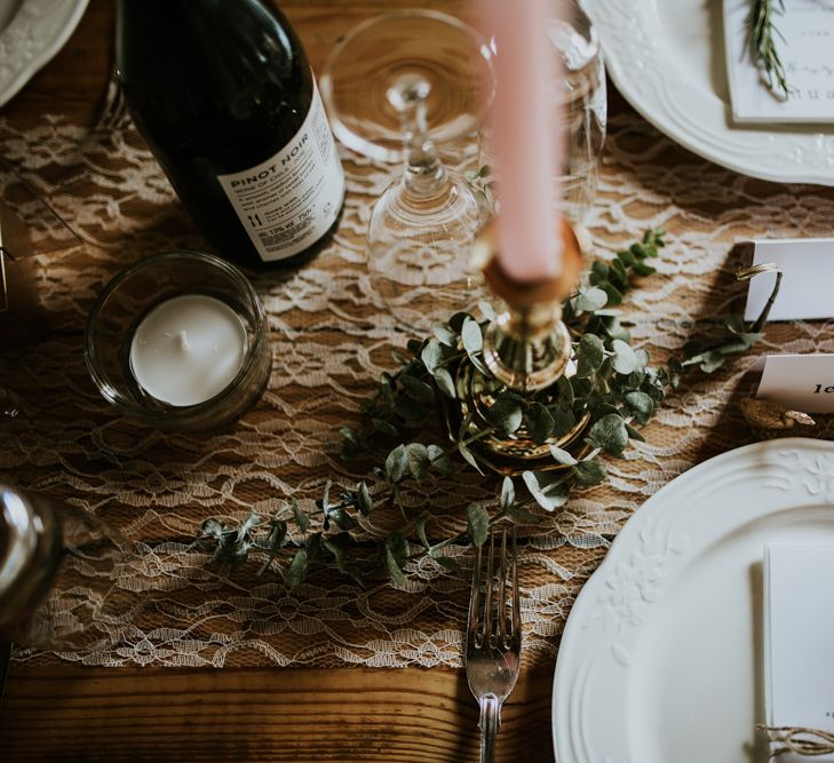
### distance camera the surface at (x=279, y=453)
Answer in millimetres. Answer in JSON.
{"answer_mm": 560}

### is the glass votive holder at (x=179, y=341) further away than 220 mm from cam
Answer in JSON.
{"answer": true}

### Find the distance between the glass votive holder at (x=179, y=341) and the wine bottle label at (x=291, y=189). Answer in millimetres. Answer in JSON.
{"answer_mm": 93}

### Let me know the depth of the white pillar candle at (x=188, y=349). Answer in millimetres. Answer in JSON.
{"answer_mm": 549}

